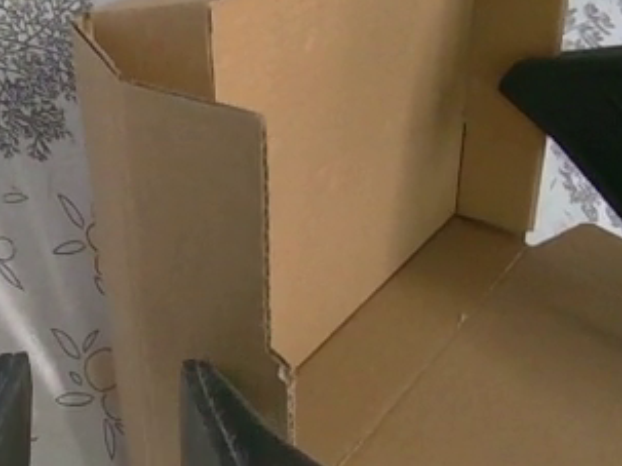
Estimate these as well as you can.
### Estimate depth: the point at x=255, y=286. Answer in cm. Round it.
13 centimeters, roughly.

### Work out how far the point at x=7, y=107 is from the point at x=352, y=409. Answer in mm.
approx 128 millimeters

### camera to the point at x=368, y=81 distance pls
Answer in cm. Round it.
28 centimeters from the camera.

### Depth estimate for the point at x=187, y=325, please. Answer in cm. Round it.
Approximately 15 centimeters.

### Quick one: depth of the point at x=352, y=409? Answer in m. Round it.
The point at x=352, y=409 sits about 0.26 meters away.

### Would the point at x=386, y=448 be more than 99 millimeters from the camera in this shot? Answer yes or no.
Yes

